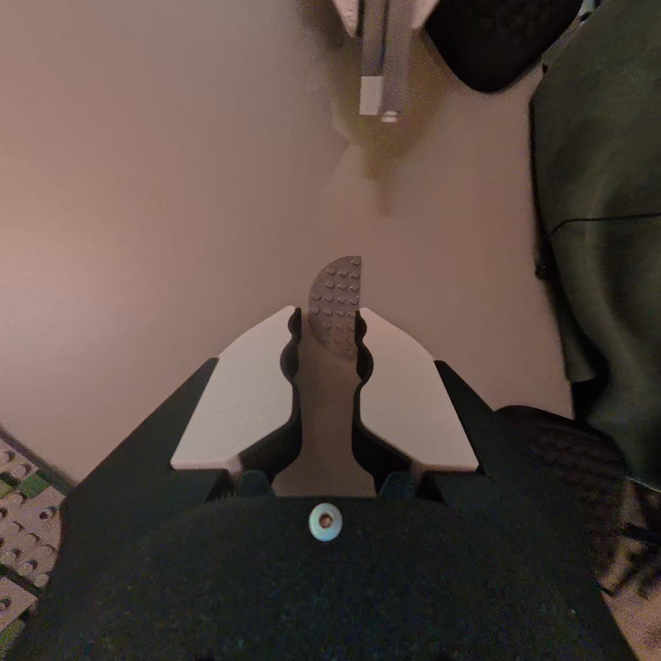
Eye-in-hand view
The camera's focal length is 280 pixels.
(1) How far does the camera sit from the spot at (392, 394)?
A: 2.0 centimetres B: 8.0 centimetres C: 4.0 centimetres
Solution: B
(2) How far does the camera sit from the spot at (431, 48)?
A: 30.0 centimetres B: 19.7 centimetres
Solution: B
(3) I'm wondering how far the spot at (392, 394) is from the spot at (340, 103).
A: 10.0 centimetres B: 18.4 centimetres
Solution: B
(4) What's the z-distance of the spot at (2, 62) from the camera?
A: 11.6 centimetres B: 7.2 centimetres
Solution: A
